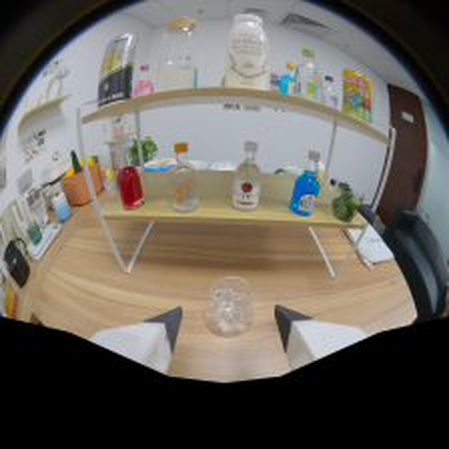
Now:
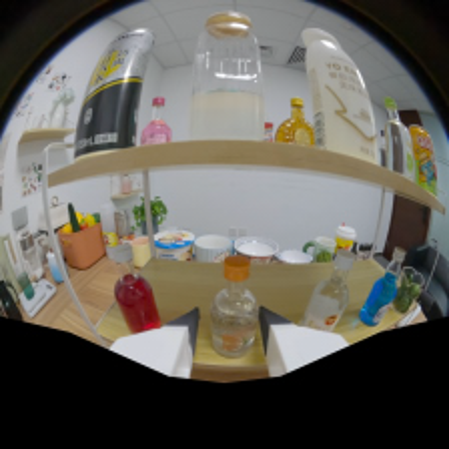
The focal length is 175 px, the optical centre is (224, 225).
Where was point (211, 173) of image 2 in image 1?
[199, 112]
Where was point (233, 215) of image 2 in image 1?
[221, 150]
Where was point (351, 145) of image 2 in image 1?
[236, 81]
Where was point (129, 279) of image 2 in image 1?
[125, 167]
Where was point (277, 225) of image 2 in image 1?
[264, 161]
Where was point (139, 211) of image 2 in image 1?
[131, 151]
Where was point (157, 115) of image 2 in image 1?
[143, 76]
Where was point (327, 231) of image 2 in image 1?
hidden
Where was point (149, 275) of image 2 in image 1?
hidden
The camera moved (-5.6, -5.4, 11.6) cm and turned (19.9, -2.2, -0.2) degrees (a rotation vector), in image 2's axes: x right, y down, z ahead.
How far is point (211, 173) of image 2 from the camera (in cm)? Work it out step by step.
Same point in image 1: (199, 112)
Lens distortion: too large to triangulate
Estimated depth ≈ 186.7 cm
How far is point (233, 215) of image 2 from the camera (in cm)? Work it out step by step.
Same point in image 1: (221, 150)
Lens distortion: too large to triangulate
Estimated depth ≈ 200.3 cm
